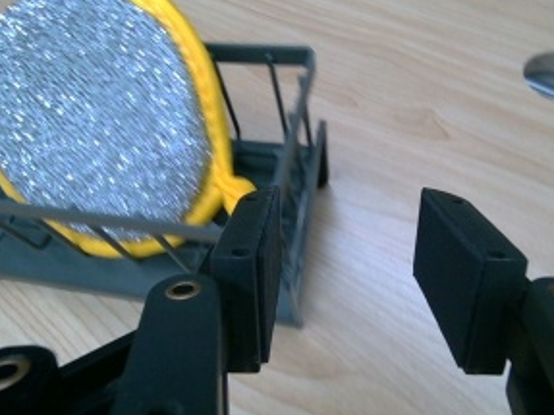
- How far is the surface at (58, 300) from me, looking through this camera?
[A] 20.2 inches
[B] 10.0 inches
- B
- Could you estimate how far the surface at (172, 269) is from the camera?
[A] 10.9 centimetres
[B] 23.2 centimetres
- B
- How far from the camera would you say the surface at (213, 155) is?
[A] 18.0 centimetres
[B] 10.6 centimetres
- A
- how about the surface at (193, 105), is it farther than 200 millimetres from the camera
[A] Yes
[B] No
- B
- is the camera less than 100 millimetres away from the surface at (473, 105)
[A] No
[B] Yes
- A
